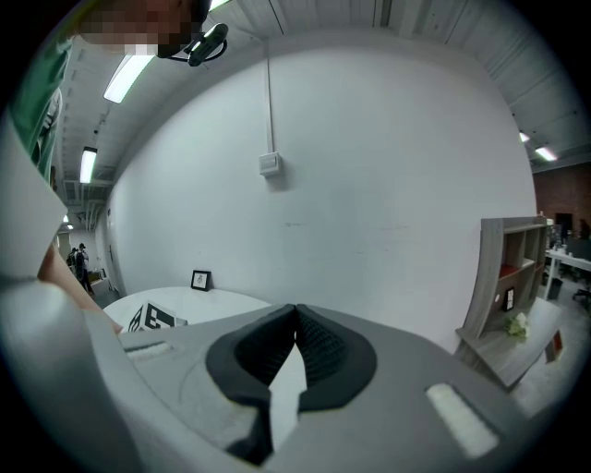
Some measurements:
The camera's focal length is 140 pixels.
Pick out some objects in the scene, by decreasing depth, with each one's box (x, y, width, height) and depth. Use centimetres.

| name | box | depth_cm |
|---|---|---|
| small black picture frame | [191, 271, 20, 21] | 70.7 |
| white desk | [104, 287, 166, 45] | 54.7 |
| white switch box | [259, 152, 23, 25] | 53.4 |

